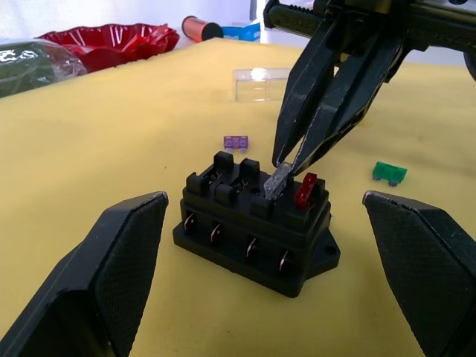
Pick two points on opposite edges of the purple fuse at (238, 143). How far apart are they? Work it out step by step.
Physical span ≈ 1.8 cm
Edges: (224, 143), (248, 143)
Apparent span = 248 - 224 = 24 px
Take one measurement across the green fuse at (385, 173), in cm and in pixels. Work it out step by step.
Physical span ≈ 1.9 cm
Edges: (373, 170), (403, 178)
Apparent span = sqrt((403 - 373)^2 + (178 - 170)^2) = 31 px
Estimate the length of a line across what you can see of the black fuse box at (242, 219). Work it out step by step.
Physical span ≈ 7.7 cm
Edges: (180, 202), (338, 247)
Apparent span = sqrt((338 - 180)^2 + (247 - 202)^2) = 164 px
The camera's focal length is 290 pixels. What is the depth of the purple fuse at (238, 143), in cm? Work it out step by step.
Depth = focal length * physical span / apparent span = 290 * 1.8 / 24 = 21.8 cm
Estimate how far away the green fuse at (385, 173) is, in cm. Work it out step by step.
Depth = focal length * physical span / apparent span = 290 * 1.9 / 31 = 17.8 cm
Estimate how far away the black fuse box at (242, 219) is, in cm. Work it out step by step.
Depth = focal length * physical span / apparent span = 290 * 7.7 / 164 = 13.6 cm
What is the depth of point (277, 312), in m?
0.12
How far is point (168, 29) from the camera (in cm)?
57.6
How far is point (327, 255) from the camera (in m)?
0.13
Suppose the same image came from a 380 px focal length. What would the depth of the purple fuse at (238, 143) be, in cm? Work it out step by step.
Depth = focal length * physical span / apparent span = 380 * 1.8 / 24 = 28.5 cm
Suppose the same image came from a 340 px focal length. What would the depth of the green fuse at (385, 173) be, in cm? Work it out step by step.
Depth = focal length * physical span / apparent span = 340 * 1.9 / 31 = 20.8 cm
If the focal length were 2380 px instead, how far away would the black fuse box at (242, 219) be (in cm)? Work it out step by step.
Depth = focal length * physical span / apparent span = 2380 * 7.7 / 164 = 111.7 cm
